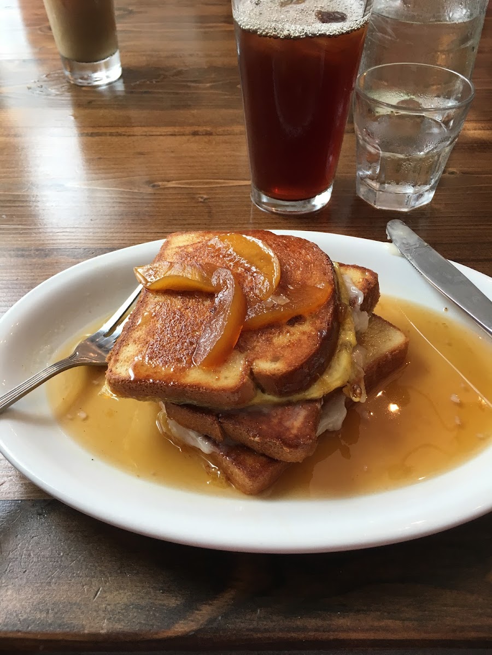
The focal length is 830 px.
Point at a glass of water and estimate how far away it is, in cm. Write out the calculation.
Location: (406, 130)
Opposite edges: (384, 207), (426, 65)
Apparent size = √((426 - 384)² + (207 - 65)²) = 148 px
Physical size ≈ 9.1 cm
Distance = focal length · physical size / apparent size = 830 · 9.1 / 148 = 51.0 cm
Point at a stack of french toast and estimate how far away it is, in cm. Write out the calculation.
Location: (253, 347)
Opposite edges: (109, 356), (405, 345)
Apparent size = √((405 - 109)² + (356 - 345)²) = 296 px
Physical size ≈ 12.8 cm
Distance = focal length · physical size / apparent size = 830 · 12.8 / 296 = 35.9 cm
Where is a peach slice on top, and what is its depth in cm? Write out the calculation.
Location: (286, 307)
Opposite edges: (244, 322), (331, 289)
Apparent size = √((331 - 244)² + (322 - 289)²) = 93 px
Physical size ≈ 4.0 cm
Distance = focal length · physical size / apparent size = 830 · 4.0 / 93 = 35.7 cm
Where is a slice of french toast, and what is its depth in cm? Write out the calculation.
Location: (269, 468)
Opposite edges: (226, 475), (403, 334)
Apparent size = √((403 - 226)² + (475 - 334)²) = 226 px
Physical size ≈ 9.8 cm
Distance = focal length · physical size / apparent size = 830 · 9.8 / 226 = 36.0 cm
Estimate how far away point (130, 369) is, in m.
0.35
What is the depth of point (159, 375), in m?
0.35
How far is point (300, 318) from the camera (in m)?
0.36
